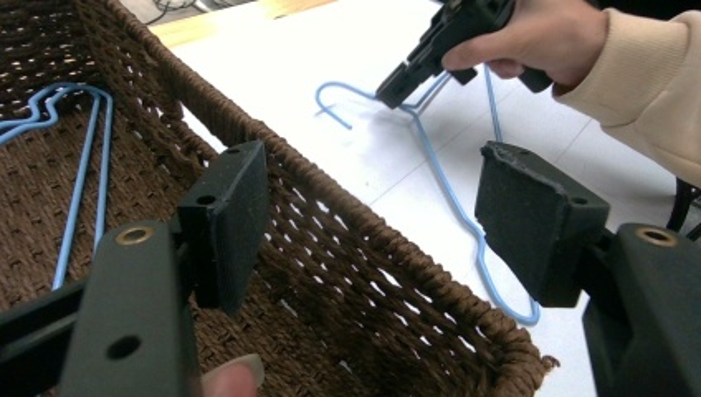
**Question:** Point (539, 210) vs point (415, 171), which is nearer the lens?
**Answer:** Point (539, 210).

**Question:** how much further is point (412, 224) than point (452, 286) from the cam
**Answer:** 16.5 cm.

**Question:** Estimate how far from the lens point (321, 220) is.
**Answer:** 16.0 cm.

